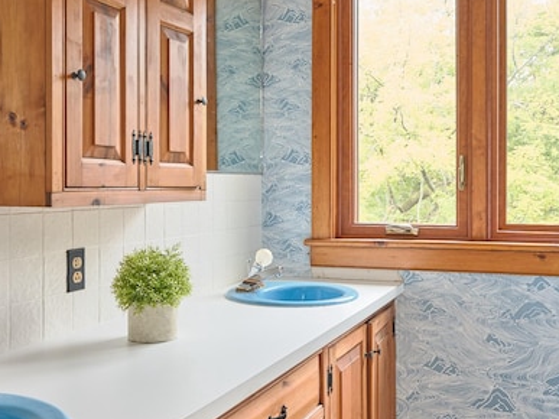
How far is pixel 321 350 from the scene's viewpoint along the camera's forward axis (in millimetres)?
1908

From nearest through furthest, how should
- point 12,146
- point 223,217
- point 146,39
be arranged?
point 12,146
point 146,39
point 223,217

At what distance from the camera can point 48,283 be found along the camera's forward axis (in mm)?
1755

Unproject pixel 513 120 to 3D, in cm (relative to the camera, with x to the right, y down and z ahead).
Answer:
(95, -36, 271)

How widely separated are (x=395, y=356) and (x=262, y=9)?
166 centimetres

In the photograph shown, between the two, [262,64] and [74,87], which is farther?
[262,64]

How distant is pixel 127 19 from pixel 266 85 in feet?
4.65

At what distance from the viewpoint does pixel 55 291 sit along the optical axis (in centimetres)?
178

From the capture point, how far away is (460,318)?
2.72 m

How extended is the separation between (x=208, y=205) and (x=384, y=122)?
889 millimetres

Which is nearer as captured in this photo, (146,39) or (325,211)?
(146,39)

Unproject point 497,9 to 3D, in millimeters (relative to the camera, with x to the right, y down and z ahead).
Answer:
(887, -813, 2729)

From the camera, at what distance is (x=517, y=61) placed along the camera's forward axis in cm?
270

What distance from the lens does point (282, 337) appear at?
5.84 ft

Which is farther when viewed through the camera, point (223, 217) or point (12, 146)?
point (223, 217)

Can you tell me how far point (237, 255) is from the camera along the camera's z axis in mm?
2822

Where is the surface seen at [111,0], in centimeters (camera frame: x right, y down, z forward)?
(-41, -51, 163)

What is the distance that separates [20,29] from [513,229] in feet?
6.64

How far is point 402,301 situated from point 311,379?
1064 mm

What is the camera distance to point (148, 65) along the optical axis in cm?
177

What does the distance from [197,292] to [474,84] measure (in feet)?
4.61

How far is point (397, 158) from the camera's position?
290 centimetres

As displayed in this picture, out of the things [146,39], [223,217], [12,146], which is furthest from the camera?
[223,217]
